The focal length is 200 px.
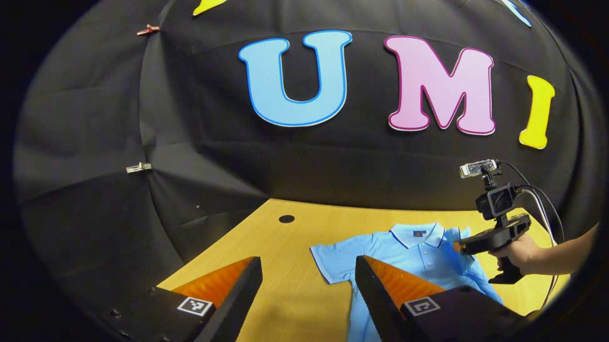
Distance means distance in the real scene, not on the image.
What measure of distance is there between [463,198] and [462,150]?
0.203 meters

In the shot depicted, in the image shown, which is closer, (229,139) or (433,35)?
(433,35)

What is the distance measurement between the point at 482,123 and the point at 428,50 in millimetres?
274

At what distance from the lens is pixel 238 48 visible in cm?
49.6

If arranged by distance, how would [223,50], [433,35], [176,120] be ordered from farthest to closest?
[176,120]
[223,50]
[433,35]

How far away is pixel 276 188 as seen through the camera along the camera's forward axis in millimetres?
724

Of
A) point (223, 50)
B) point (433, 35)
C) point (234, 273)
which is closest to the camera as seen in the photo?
point (234, 273)

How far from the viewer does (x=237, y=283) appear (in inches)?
4.13

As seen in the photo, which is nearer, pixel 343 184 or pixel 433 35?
pixel 433 35

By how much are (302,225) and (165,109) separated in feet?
2.275

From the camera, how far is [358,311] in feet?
0.863

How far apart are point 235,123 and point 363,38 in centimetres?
48.1

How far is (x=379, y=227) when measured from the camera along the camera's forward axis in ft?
1.768

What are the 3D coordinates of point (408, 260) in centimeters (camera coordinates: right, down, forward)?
(24.3, 24.3, 38.8)

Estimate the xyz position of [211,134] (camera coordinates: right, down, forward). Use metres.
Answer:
(-0.335, -0.146, 0.659)

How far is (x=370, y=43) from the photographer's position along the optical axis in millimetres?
406

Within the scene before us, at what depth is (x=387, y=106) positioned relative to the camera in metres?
0.468

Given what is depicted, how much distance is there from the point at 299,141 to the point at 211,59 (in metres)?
0.455

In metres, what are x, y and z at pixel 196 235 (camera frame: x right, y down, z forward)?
(-0.454, 0.307, 0.721)

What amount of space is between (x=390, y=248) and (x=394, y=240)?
0.041 m

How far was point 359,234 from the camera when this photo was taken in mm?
517

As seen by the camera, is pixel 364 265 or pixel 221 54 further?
pixel 221 54

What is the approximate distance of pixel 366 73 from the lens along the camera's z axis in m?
0.448
